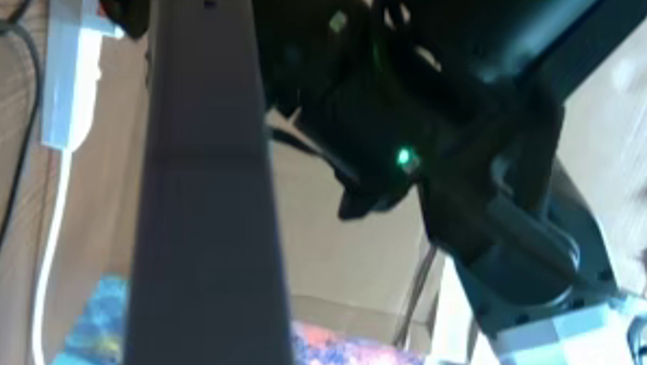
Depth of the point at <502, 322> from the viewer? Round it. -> ~32 centimetres
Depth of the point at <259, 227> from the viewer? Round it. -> ~7 centimetres
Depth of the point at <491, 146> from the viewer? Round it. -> ~29 centimetres
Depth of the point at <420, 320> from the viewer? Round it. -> ~106 centimetres
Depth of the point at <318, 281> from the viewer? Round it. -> ~103 centimetres
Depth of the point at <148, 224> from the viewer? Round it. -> ~7 centimetres
